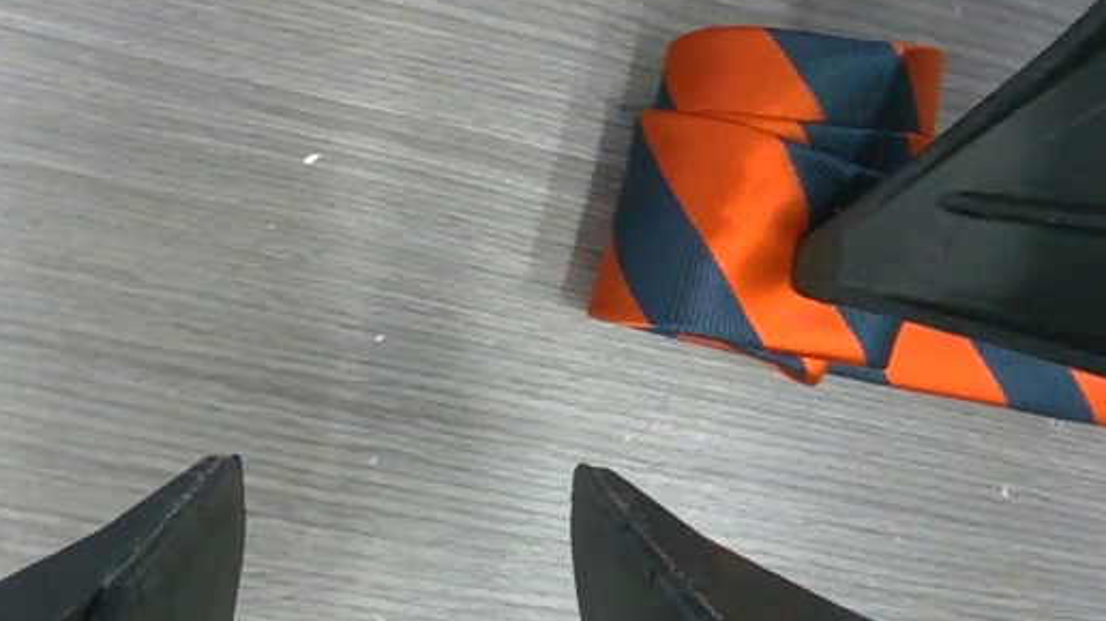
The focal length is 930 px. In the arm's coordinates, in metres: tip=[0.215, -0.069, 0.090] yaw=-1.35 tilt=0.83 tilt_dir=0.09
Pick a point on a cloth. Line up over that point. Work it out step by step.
Cloth: at (796, 110)
Going straight down, the gripper lands at: (365, 428)
Offset right in the image ≈ 0.086 m
Offset up in the image ≈ 0.070 m
Image right, in the arm's axes = (cos(yaw), sin(yaw)) = (cos(-1.35), sin(-1.35)) = (0.219, -0.976)
Image up, in the arm's axes = (-sin(yaw), cos(yaw)) = (0.976, 0.219)
Move = offset right × image right + offset up × image up = 0.086 × (0.219, -0.976) + 0.070 × (0.976, 0.219) = (0.087, -0.069) m
Target = tip + move = (0.215, -0.069) + (0.087, -0.069) = (0.302, -0.138) m
Length of the move = √(0.087² + (-0.069)²) = 0.111 m
Lined up before moving (within 0.02 m)? 0.111 ≥ 0.02, so no
